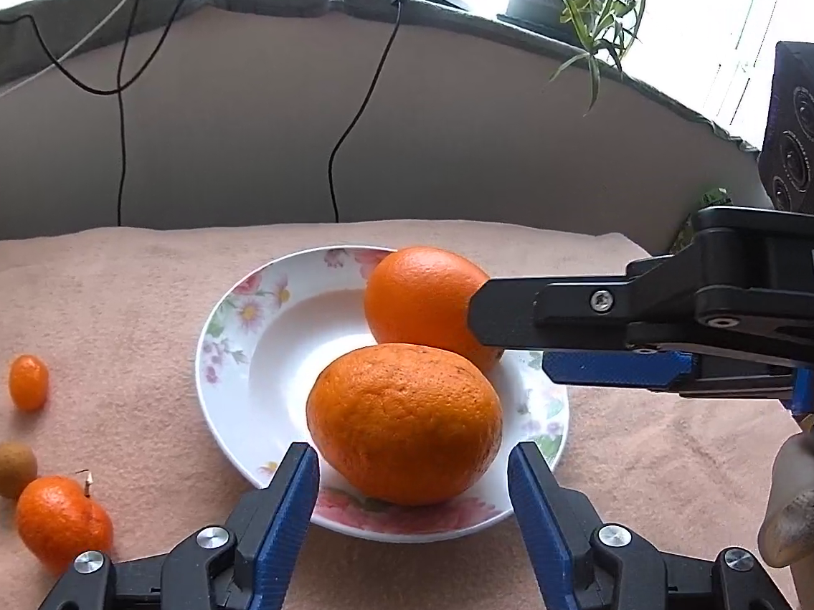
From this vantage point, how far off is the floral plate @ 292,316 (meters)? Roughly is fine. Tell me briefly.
From the viewpoint of this photo, the floral plate @ 292,316 is 0.23 meters away.
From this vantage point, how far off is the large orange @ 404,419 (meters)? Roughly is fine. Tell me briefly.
From the viewpoint of this photo, the large orange @ 404,419 is 0.14 meters away.
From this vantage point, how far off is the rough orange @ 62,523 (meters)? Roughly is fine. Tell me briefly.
From the viewpoint of this photo, the rough orange @ 62,523 is 0.11 meters away.
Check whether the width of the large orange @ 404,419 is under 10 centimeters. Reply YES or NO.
YES.
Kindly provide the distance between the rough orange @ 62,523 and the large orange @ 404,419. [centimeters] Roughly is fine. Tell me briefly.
The Euclidean distance from the rough orange @ 62,523 to the large orange @ 404,419 measures 13 centimeters.
